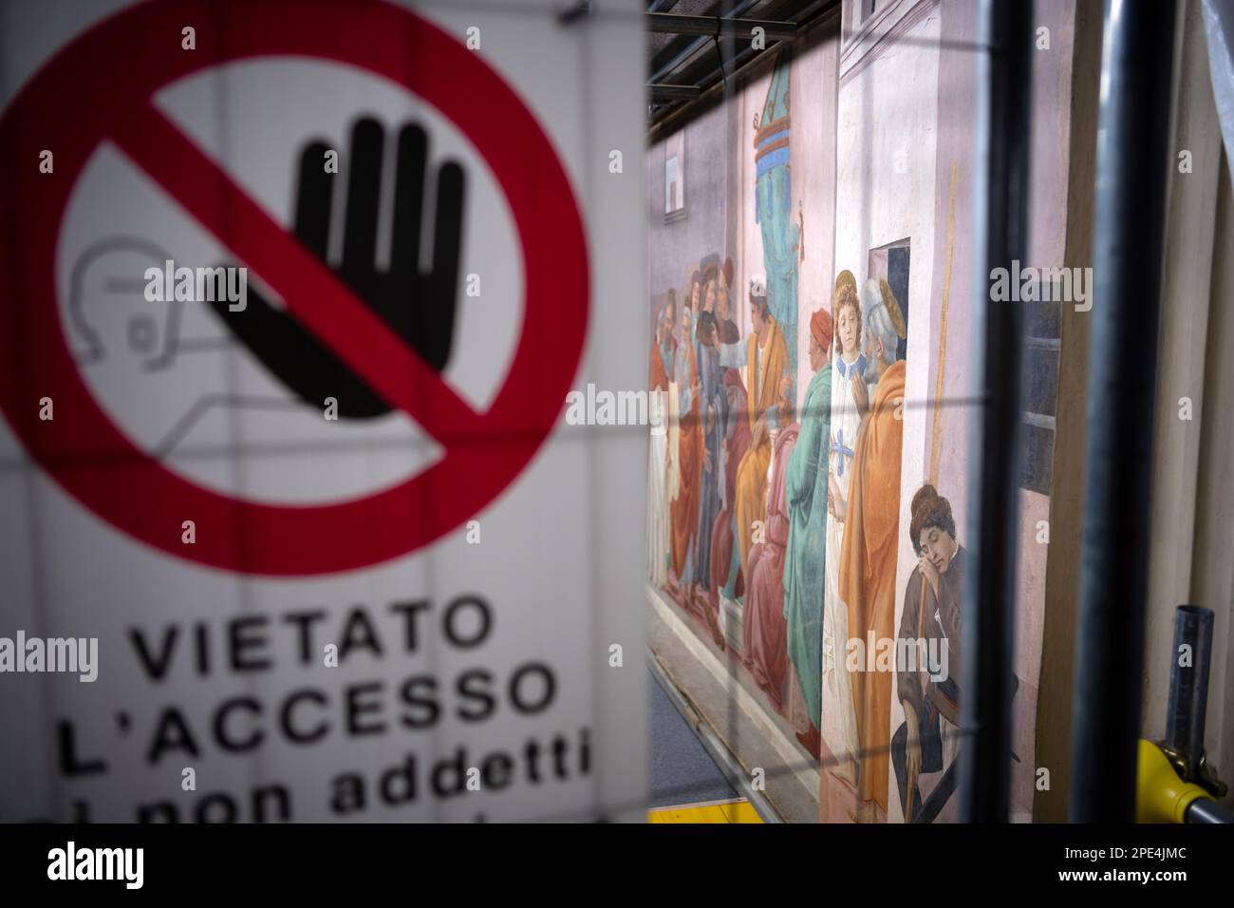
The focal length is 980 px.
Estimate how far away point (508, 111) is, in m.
0.667
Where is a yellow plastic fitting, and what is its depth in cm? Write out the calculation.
Pixel: (1161, 788)
Edges: (1140, 739), (1177, 822)
Apparent size = sqrt((1177 - 1140)**2 + (822 - 739)**2) = 91 px
Actual size ~ 8.0 cm
Depth = focal length * actual size / apparent size = 980 * 8.0 / 91 = 86.2 cm
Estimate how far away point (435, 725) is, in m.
0.702
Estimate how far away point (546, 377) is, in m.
0.688
